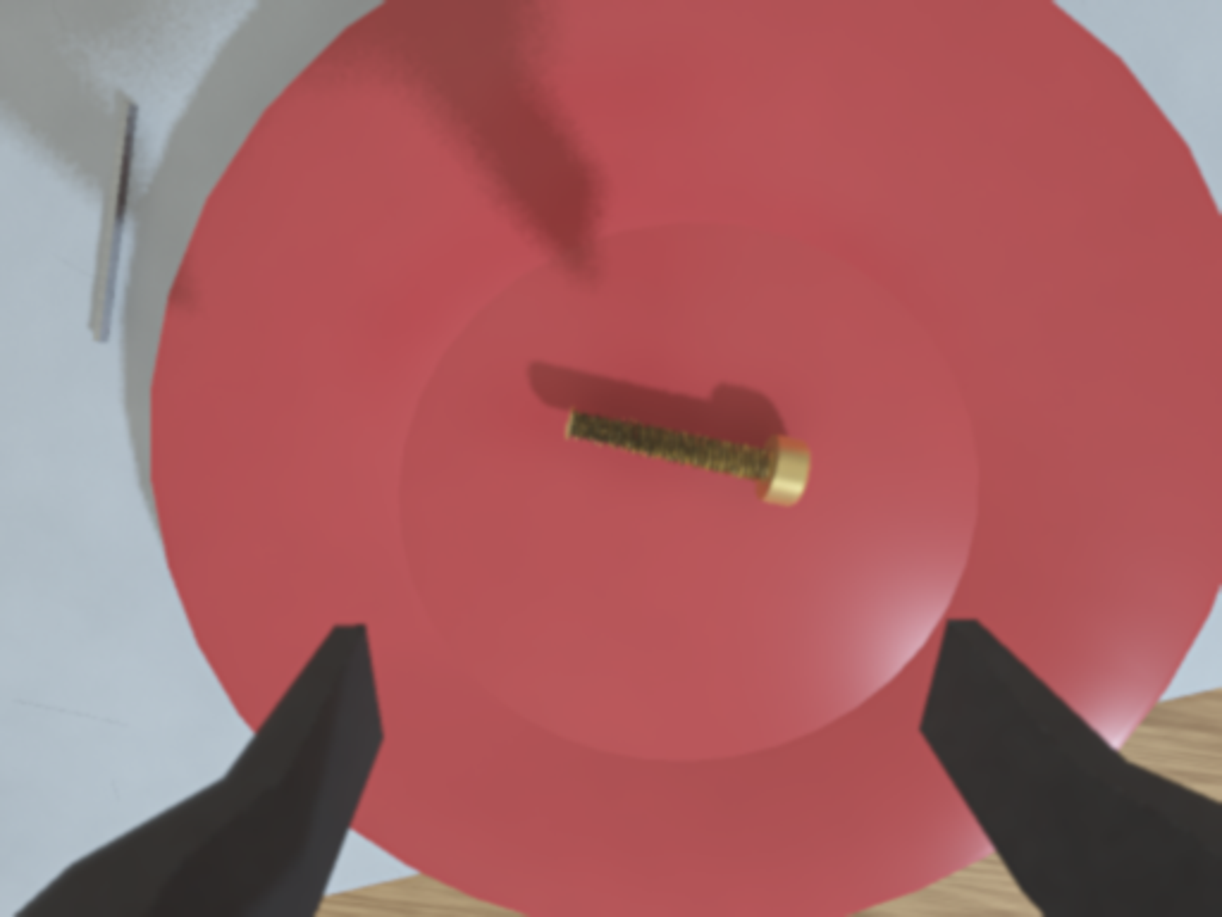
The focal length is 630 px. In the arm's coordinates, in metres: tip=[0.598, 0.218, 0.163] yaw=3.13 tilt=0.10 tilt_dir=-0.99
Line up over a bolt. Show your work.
Bolt: at (767, 466)
Where the gripper would land: (644, 504)
Gap right in the picture ≈ 0.026 m
Gap up in the picture ≈ 0.013 m
Picture right, in the arm's axes = (cos(yaw), sin(yaw)) = (cos(3.13), sin(3.13)) = (-1.000, 0.012)
Picture up, in the arm's axes = (-sin(yaw), cos(yaw)) = (-0.012, -1.000)
Move = gap right · picture right + gap up · picture up = 0.026 · (-1.000, 0.012) + 0.013 · (-0.012, -1.000) = (-0.026, -0.013) m
Target = tip + move = (0.598, 0.218) + (-0.026, -0.013) = (0.572, 0.205) m
Distance to move = √((-0.026)² + (-0.013)²) = 0.029 m
Lined up before moving (within 0.02 m)? 0.029 ≥ 0.02, so no
